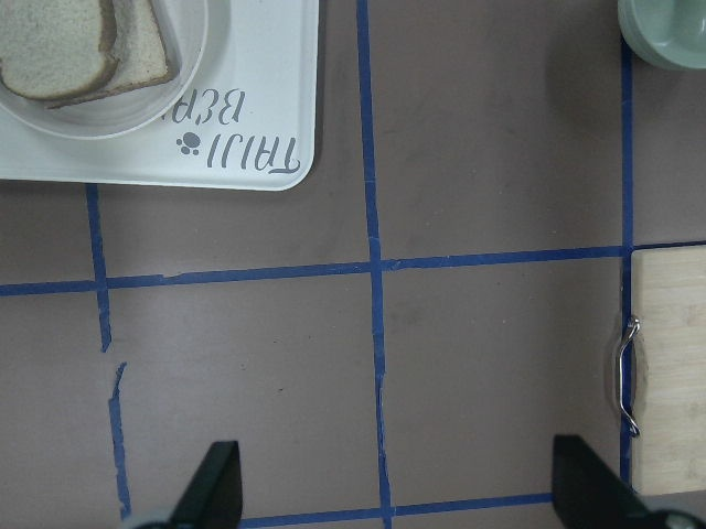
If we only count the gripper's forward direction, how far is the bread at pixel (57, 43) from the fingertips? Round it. It's 28 cm.
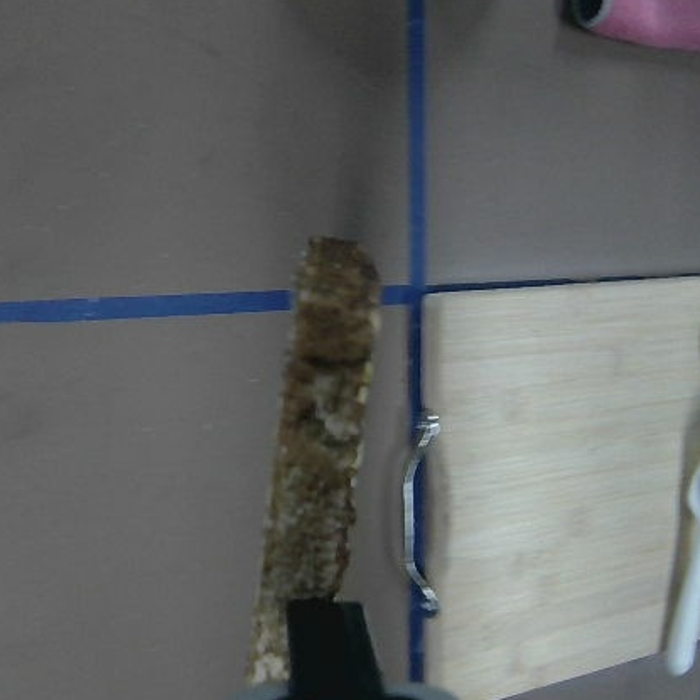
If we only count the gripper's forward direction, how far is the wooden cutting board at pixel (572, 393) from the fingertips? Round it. It's 29 cm.
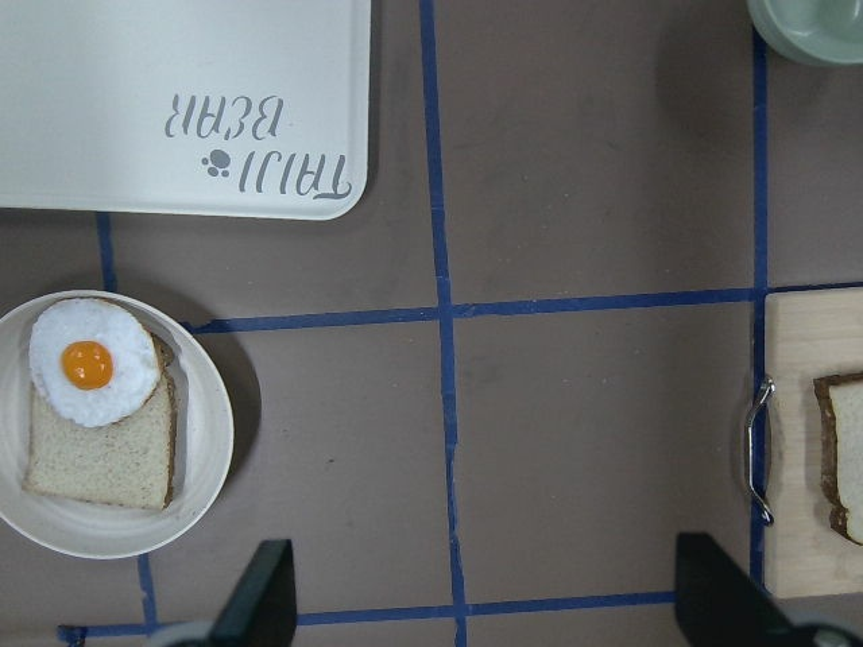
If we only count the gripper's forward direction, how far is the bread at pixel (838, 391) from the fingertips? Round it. It's 29 cm.
